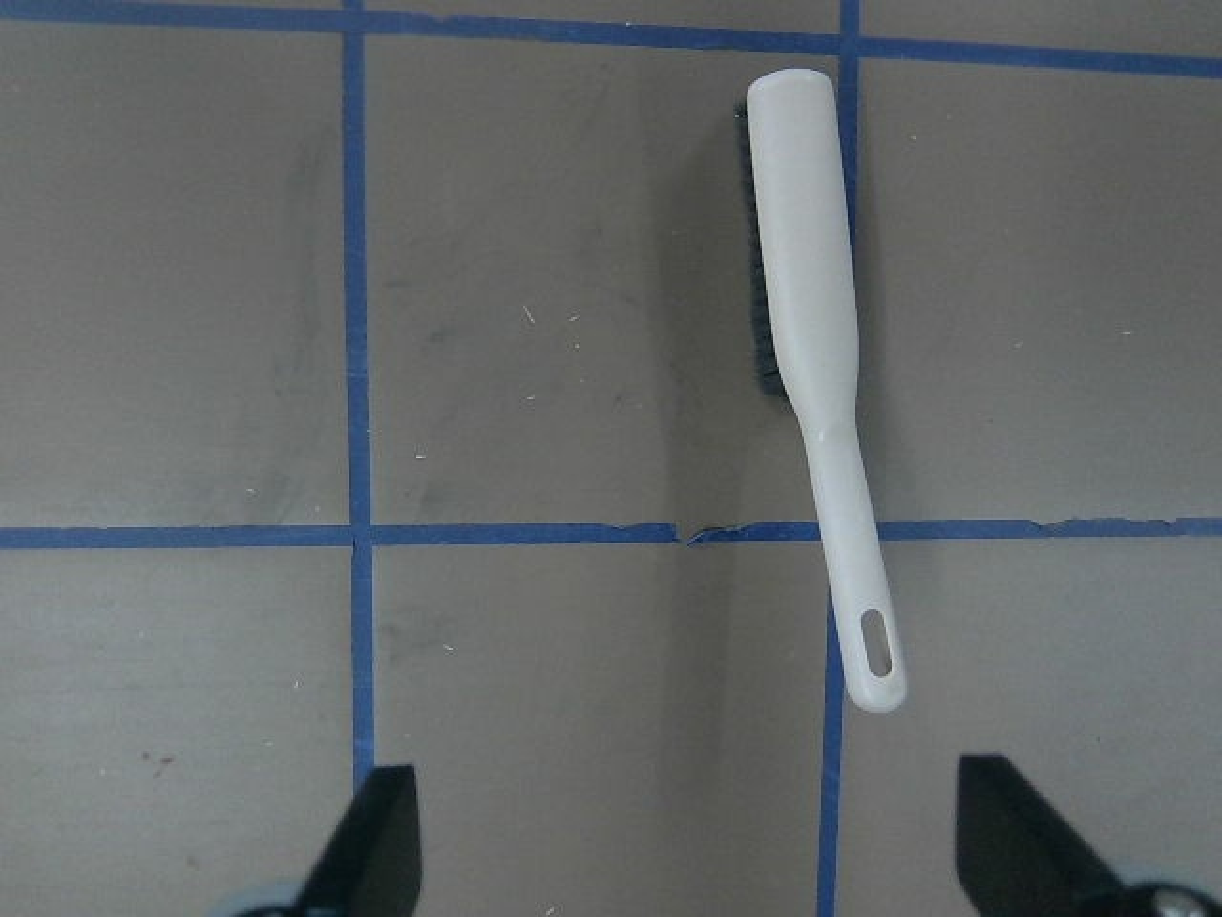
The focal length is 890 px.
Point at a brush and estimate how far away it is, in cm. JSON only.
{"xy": [804, 310], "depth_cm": 38.4}
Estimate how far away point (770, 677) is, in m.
0.455
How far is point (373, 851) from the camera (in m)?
0.120
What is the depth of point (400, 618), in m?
0.432
